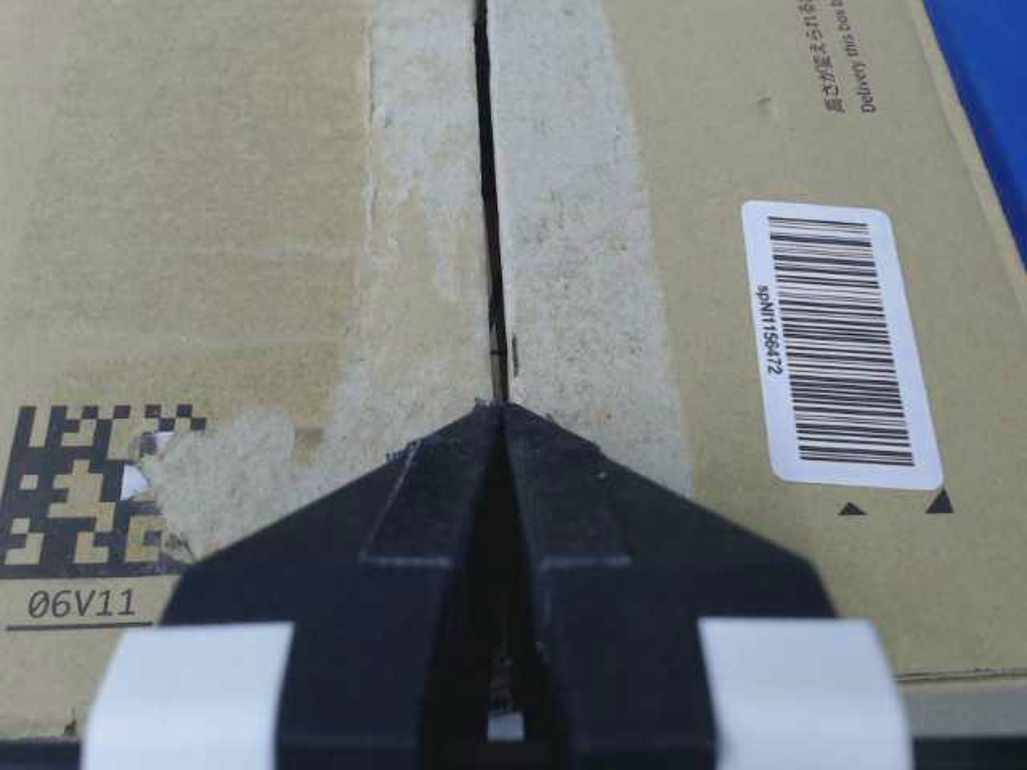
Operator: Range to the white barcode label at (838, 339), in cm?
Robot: 18.7
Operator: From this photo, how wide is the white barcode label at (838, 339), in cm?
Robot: 2.9
